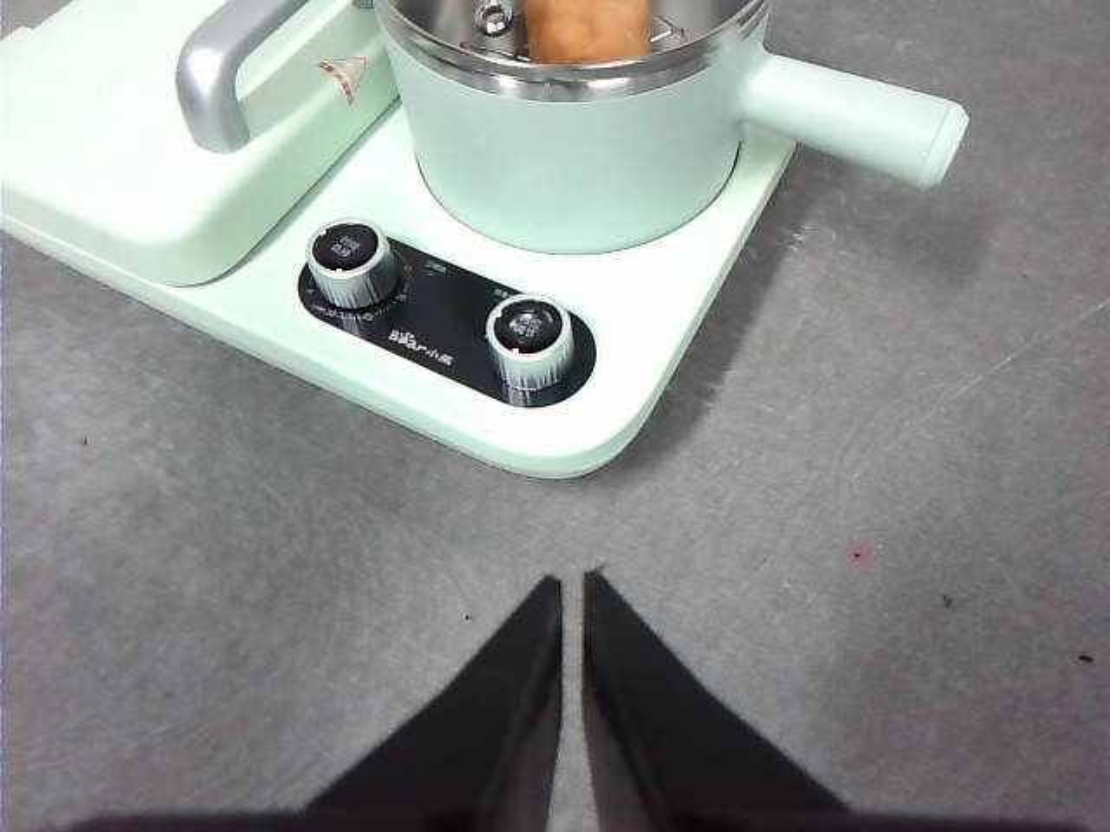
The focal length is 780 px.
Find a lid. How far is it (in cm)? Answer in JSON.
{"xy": [113, 186], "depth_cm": 32.2}
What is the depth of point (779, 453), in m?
0.350
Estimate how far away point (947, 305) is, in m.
0.388
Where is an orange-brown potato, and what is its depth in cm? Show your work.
Location: (568, 30)
Edge pixels: (529, 32), (649, 32)
Apparent size = 649 − 529 = 120 px
Real size ≈ 4.7 cm
Depth = focal length × real size ÷ apparent size = 780 × 4.7 ÷ 120 = 30.6 cm
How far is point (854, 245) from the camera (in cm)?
41.0
